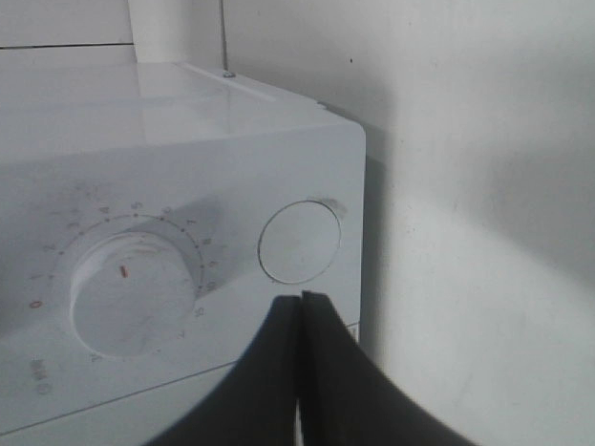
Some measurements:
camera range to the round button near (x=299, y=241) (millimetres): 188
the spot at (x=422, y=204) camera distance (millimetres): 188
estimated depth of the spot at (x=398, y=414) (millimetres): 69
farther object (the spot at (x=132, y=149) | the spot at (x=422, y=240)): spot at (x=422, y=240)
the spot at (x=176, y=185)-the spot at (x=402, y=310) closer to camera: spot at (x=176, y=185)
the spot at (x=30, y=214) distance from viewpoint (millimetres): 145
